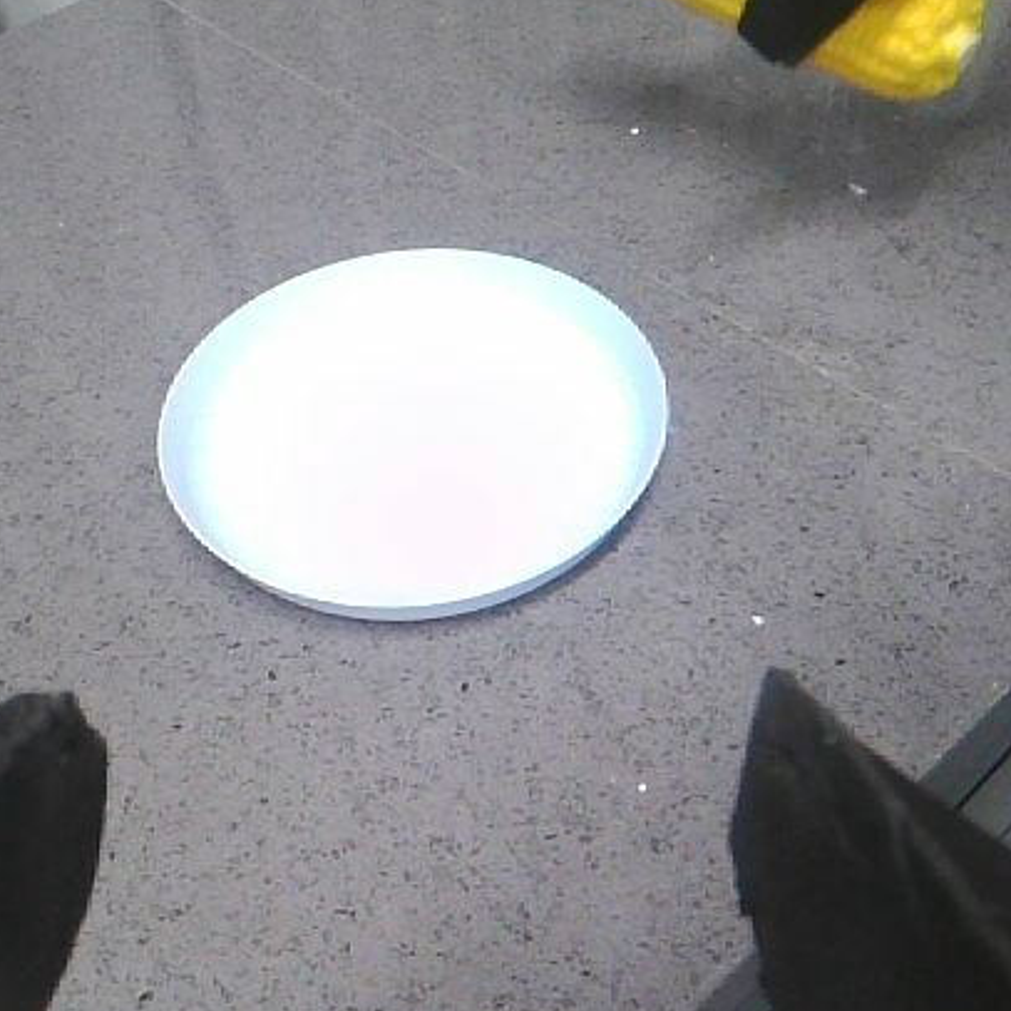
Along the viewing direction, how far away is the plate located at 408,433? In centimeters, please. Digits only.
45.2
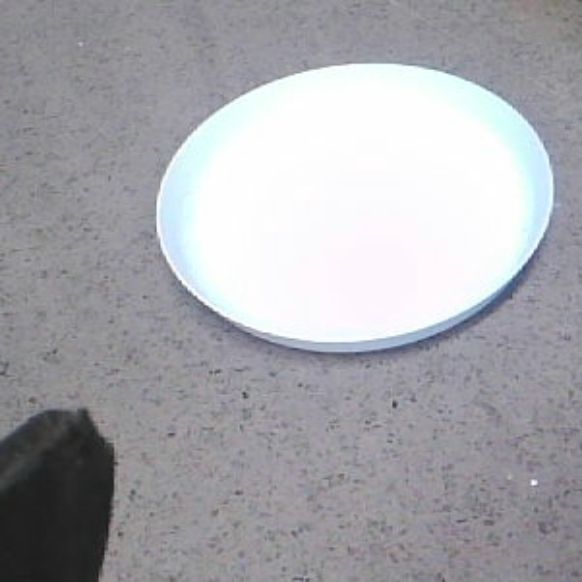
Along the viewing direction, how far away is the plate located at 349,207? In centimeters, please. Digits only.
45.2
